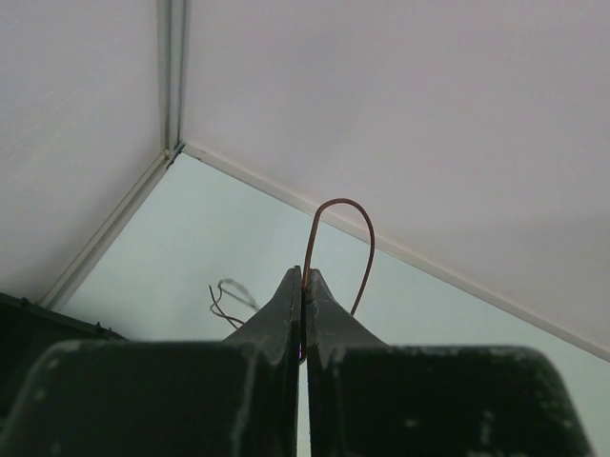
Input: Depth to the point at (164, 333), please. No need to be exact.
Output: around 53 cm
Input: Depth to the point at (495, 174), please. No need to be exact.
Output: around 54 cm
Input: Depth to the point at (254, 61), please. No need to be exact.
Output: around 52 cm
